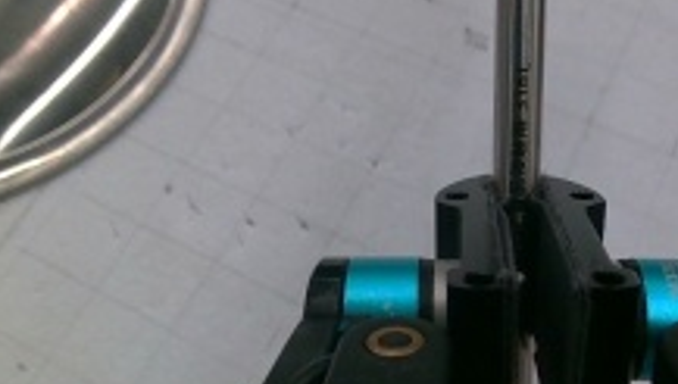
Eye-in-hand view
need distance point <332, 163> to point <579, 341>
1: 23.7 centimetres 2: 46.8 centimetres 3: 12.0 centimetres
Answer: 3: 12.0 centimetres
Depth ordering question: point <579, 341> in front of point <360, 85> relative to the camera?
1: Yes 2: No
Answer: 1: Yes
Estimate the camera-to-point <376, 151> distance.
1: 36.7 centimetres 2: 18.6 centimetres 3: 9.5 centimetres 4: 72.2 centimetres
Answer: 2: 18.6 centimetres
